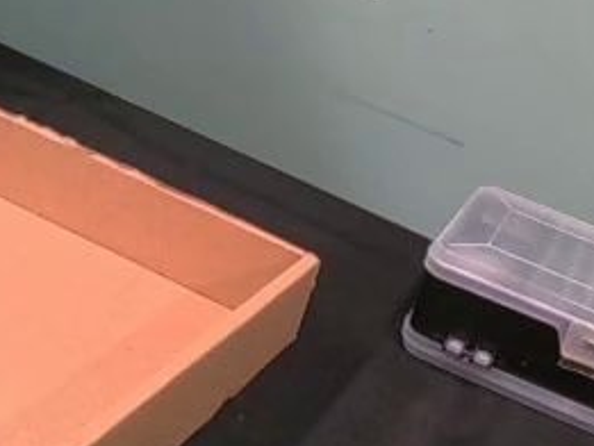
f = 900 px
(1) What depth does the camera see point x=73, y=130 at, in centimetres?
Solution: around 49.0 centimetres
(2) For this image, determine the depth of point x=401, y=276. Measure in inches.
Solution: around 17.3 inches
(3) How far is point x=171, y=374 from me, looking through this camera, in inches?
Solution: around 10.9 inches
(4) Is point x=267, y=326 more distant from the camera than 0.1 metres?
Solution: yes
